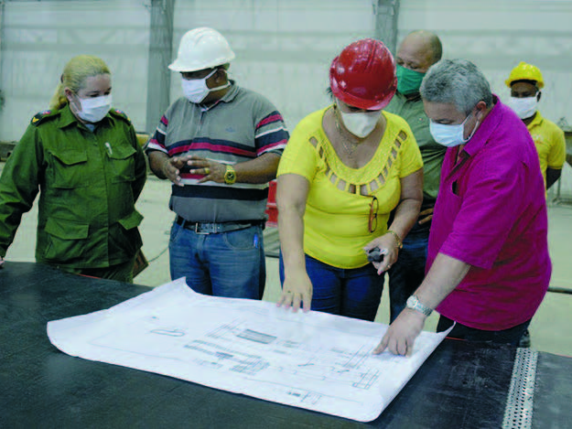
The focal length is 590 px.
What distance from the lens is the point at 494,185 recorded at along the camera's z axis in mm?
1236

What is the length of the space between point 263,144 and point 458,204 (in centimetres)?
83

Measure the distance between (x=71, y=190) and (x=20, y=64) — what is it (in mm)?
10869

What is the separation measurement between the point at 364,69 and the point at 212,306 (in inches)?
26.8

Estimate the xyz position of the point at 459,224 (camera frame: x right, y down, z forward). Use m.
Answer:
(0.37, 0.02, 1.25)

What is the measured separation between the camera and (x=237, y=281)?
198 centimetres

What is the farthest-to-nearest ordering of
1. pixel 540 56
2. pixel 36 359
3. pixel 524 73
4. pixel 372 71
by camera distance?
pixel 540 56
pixel 524 73
pixel 372 71
pixel 36 359

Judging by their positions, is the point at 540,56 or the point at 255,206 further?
the point at 540,56

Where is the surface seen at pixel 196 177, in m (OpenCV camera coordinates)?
(-0.30, -0.12, 1.97)

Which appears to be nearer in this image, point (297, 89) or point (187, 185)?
point (187, 185)

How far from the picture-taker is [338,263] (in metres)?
1.61

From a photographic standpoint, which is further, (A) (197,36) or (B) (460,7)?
(B) (460,7)

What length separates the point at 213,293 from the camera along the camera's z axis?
206 cm

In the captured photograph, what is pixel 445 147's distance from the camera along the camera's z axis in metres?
2.13

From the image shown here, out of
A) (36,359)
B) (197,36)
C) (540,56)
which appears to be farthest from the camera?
(540,56)

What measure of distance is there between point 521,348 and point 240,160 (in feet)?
3.62

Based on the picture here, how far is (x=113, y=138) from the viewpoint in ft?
6.70

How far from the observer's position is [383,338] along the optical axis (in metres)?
1.19

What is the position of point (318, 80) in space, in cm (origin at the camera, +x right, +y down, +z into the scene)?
(51, -210, 919)

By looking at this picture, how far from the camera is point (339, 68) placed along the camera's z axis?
144cm

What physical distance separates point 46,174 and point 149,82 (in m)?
8.50

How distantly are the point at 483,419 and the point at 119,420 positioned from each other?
59cm

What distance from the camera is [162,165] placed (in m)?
2.03
